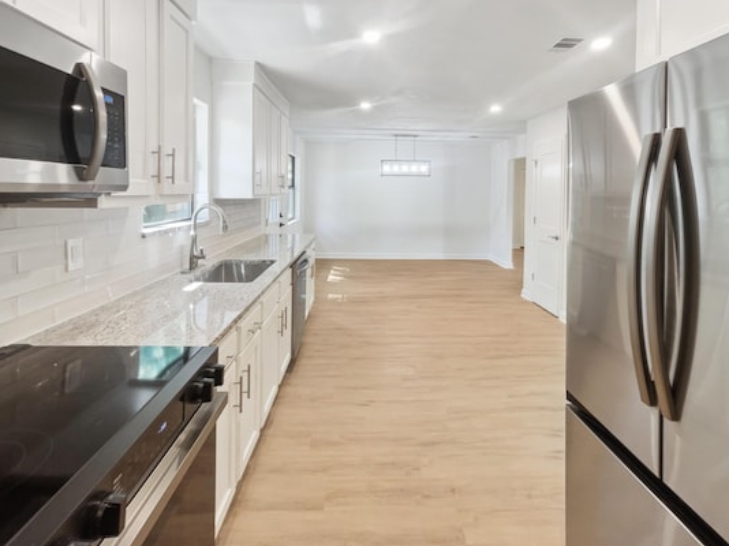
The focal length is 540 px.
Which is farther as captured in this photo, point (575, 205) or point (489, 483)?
point (489, 483)

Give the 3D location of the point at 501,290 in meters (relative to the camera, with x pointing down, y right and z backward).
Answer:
(0.26, 2.09, -8.05)

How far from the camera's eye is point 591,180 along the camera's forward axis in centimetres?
167

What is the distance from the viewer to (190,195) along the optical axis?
2.61m

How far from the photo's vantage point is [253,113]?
4.46 m

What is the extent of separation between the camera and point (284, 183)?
628cm

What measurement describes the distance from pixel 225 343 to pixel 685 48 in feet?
6.45

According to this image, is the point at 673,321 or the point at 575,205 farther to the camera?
the point at 575,205

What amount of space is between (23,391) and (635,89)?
1.72 m

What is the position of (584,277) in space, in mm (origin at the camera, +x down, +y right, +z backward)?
(16, 717, -1714)

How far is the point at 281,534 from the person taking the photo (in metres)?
2.24

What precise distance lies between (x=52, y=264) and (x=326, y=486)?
1.58m

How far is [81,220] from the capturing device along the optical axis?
7.00ft

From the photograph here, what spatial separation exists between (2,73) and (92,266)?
4.00 ft

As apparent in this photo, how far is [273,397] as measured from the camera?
3.48m

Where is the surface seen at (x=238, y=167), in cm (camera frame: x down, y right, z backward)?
(-85, -101, -439)

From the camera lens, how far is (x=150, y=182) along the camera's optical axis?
2140 millimetres

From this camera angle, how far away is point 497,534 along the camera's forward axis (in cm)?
223

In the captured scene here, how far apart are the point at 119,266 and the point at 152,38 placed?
1.00 metres

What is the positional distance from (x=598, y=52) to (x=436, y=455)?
125 inches

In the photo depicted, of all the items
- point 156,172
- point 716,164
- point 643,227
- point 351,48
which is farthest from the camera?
point 351,48

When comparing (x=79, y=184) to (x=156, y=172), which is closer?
(x=79, y=184)

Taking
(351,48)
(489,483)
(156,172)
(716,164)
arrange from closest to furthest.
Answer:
(716,164), (156,172), (489,483), (351,48)
